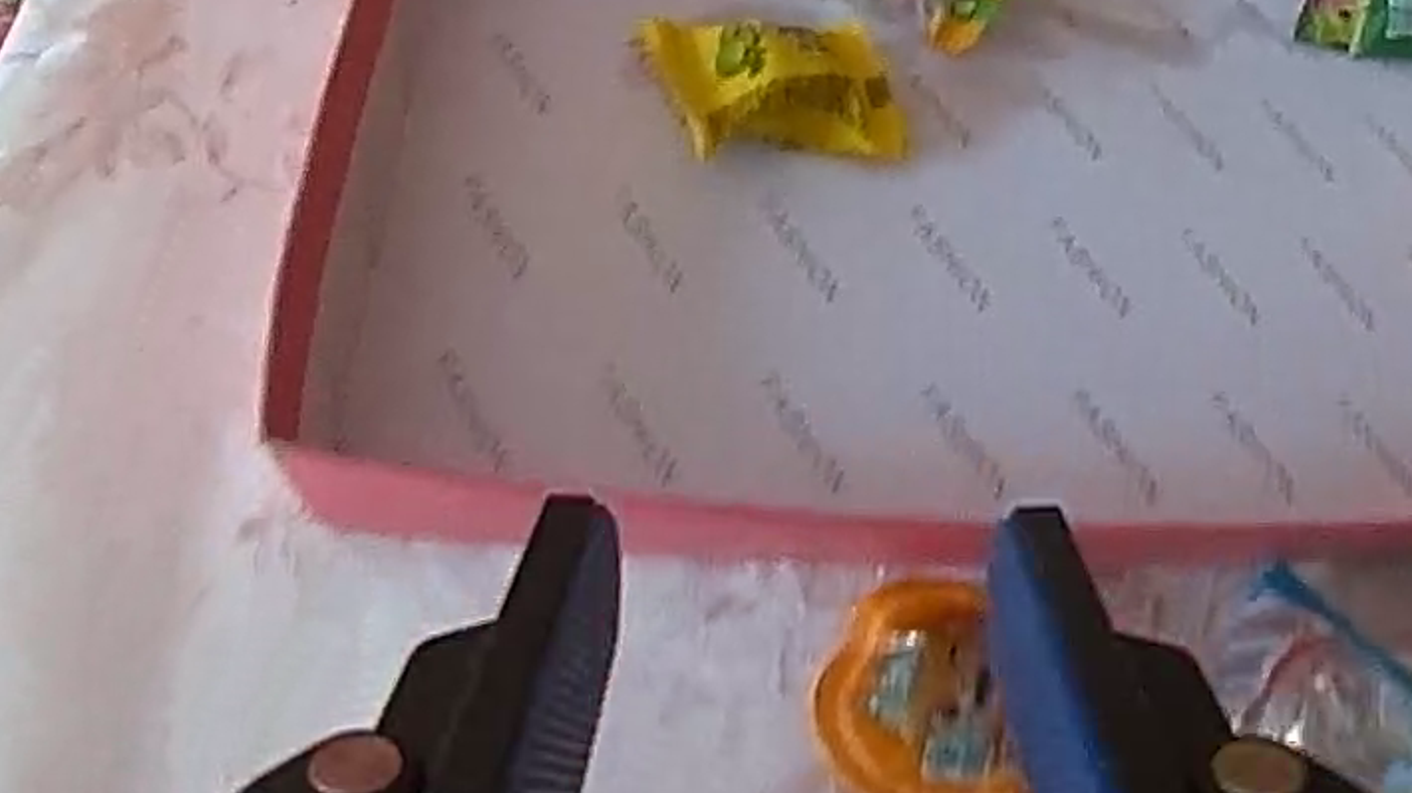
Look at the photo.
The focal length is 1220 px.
On screen, must the pink tray at [1043, 324] move down or up to reach the yellow candy?
Answer:
Up
Quick check: is the yellow candy too wide for fingers that open to 1 cm? Yes or no?
Answer:
Yes
In the wrist camera image, does the yellow candy need to be moved right or left to be at the pink tray at [1043, 324]?
Answer:
Right
